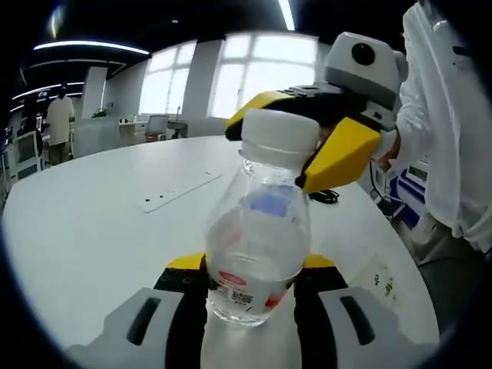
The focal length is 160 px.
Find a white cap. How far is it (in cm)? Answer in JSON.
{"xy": [279, 138], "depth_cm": 5.8}
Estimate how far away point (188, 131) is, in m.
2.92
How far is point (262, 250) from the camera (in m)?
0.07
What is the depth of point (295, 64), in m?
2.01
